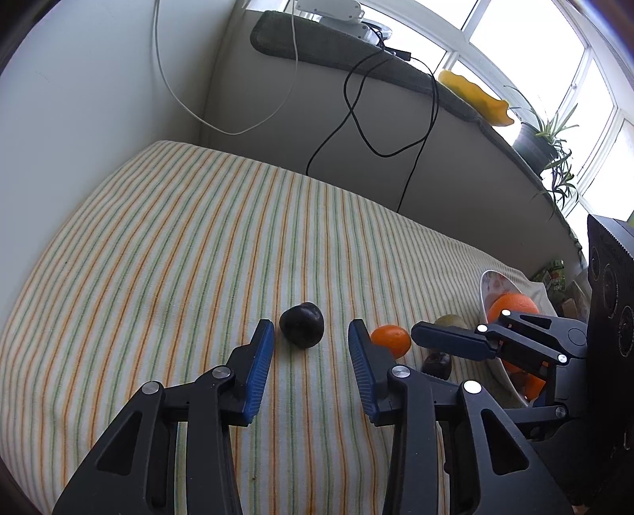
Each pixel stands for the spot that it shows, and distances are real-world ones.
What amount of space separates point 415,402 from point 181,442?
10.4 cm

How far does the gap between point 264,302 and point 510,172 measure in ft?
1.950

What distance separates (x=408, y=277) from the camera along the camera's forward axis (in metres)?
0.211

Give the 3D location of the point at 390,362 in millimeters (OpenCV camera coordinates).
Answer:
(30, 37, 83)

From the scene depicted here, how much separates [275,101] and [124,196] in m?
0.293

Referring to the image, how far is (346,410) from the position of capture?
0.387ft

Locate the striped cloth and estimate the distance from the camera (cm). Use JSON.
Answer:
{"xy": [178, 245], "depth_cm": 14.5}

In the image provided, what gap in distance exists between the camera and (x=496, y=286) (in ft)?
0.757

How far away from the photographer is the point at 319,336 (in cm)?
13.3

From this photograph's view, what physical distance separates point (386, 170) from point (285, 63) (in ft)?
0.882

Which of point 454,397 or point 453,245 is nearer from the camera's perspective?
point 454,397

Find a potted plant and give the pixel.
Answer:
(543, 139)

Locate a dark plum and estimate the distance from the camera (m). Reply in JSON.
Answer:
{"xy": [301, 325], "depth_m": 0.126}

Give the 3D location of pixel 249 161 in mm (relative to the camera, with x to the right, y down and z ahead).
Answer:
(-66, -108, 236)

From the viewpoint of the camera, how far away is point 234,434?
3.52 inches

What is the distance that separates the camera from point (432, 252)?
0.259m

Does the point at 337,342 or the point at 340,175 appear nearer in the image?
the point at 337,342

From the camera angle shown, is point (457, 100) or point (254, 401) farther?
point (457, 100)

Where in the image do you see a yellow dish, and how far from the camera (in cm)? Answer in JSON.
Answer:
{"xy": [475, 97], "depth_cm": 31.1}

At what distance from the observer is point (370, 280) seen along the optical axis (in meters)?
0.191

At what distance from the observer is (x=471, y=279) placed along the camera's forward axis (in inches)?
10.16
